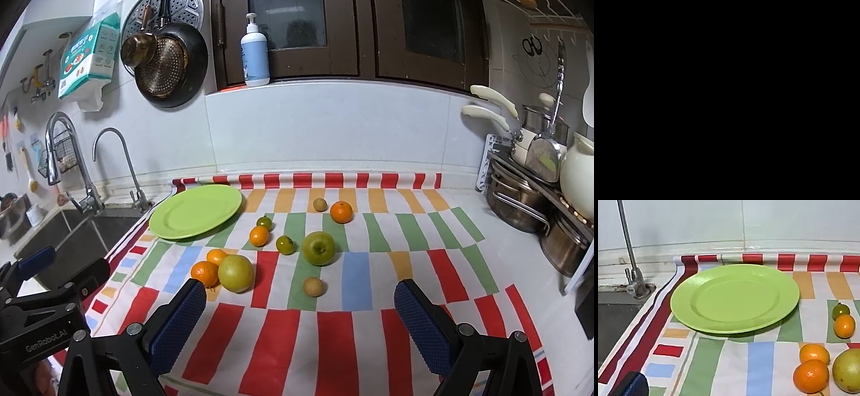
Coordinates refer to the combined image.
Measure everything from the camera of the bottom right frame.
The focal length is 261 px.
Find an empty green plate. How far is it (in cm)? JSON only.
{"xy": [734, 298], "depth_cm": 45.9}
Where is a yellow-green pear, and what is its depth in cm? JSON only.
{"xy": [853, 370], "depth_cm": 26.1}
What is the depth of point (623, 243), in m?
0.571
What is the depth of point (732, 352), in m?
0.347
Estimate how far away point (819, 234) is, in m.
0.526
